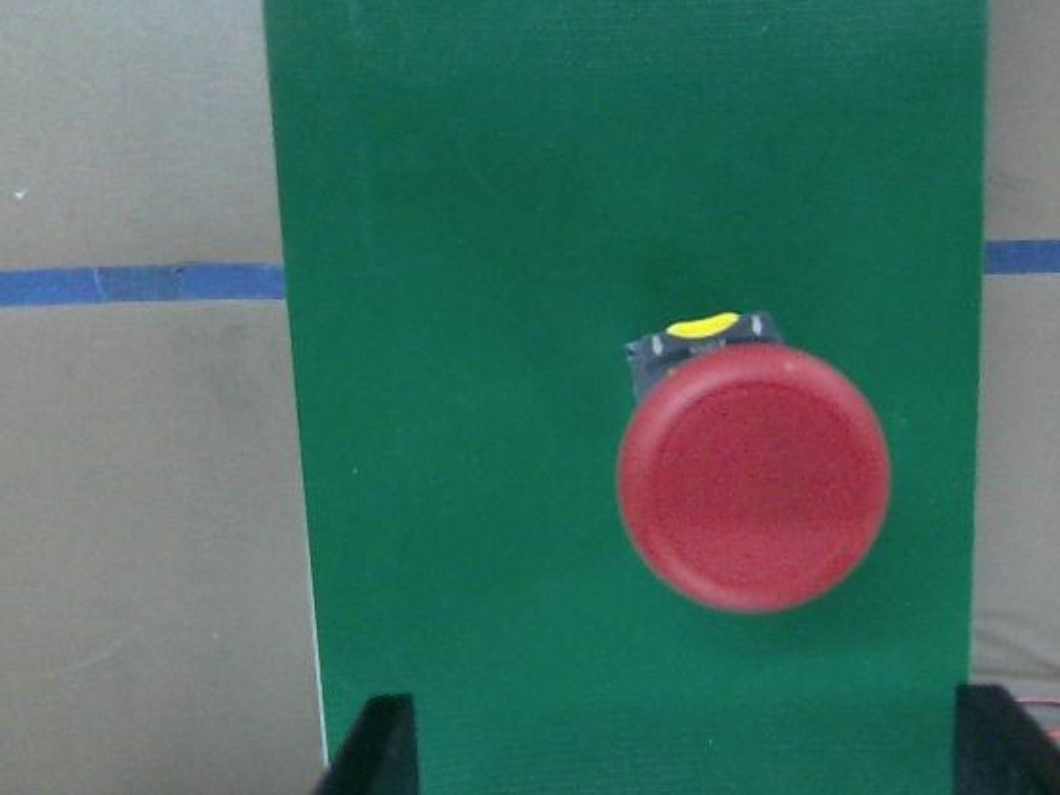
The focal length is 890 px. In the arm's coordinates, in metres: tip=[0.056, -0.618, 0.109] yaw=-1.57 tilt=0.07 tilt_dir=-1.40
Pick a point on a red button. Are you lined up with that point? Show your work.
Red button: at (754, 483)
Where the gripper would land: (654, 626)
Offset right in the picture ~ 0.013 m
Offset up in the picture ~ 0.042 m
Picture right, in the arm's axes = (cos(yaw), sin(yaw)) = (cos(-1.57), sin(-1.57)) = (0.001, -1.000)
Picture up, in the arm's axes = (-sin(yaw), cos(yaw)) = (1.000, 0.001)
Move = offset right * picture right + offset up * picture up = 0.013 * (0.001, -1.000) + 0.042 * (1.000, 0.001) = (0.042, -0.013) m
New position = tip + move = (0.056, -0.618) + (0.042, -0.013) = (0.098, -0.631) m
Distance to move = sqrt(0.042**2 + (-0.013)**2) = 0.044 m
Lined up (within 0.02 m)? 0.044 >= 0.02, so no
